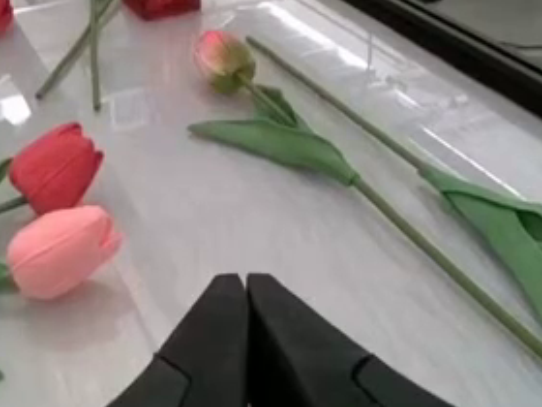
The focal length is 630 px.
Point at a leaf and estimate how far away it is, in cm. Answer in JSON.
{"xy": [299, 148], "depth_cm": 32.8}
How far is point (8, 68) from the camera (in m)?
0.440
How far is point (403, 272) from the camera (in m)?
0.268
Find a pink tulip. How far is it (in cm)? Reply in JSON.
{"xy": [66, 243], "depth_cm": 25.1}
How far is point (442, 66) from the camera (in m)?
0.411
